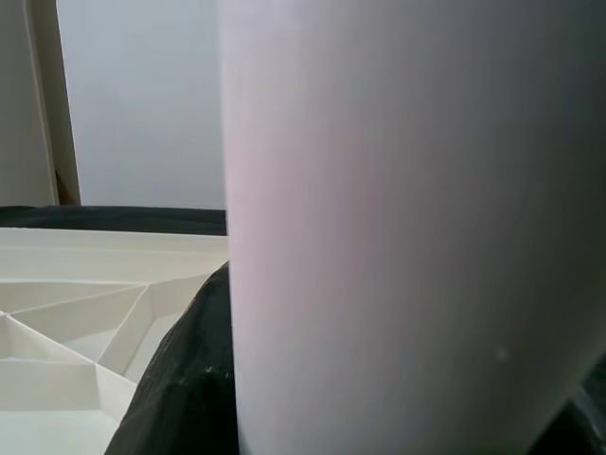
Question: Please tell me the depth of the spot at pixel (368,108) as seen from the camera.
Answer: 4.8 cm

Question: Please tell me the depth of the spot at pixel (546,198) as seen from the camera.
Answer: 5.0 cm

Question: Please tell me the depth of the spot at pixel (388,221) as seen from the camera.
Answer: 5.1 cm

Question: Please tell me the depth of the spot at pixel (27,350) as seen from the camera.
Answer: 27.5 cm

Question: Please tell me the depth of the spot at pixel (106,298) as seen from the camera.
Answer: 33.6 cm

Question: Please tell me the depth of the spot at pixel (566,236) as seen from the camera.
Answer: 5.1 cm

Question: The spot at pixel (545,216) — depth?
Answer: 5.0 cm

